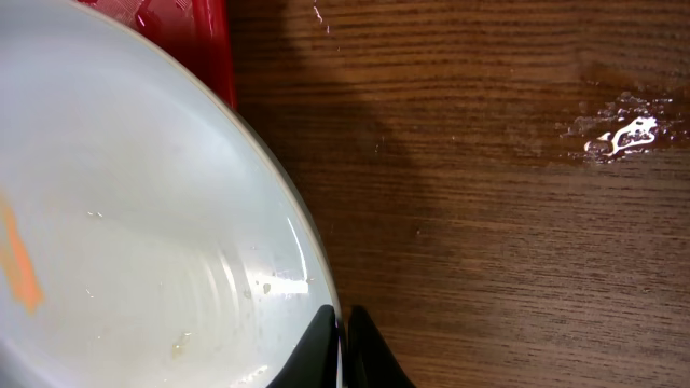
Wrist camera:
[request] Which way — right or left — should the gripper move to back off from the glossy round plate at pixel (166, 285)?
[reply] Right
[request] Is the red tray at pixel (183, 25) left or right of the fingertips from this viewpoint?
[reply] Left
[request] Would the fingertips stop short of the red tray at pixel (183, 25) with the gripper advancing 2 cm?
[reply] Yes
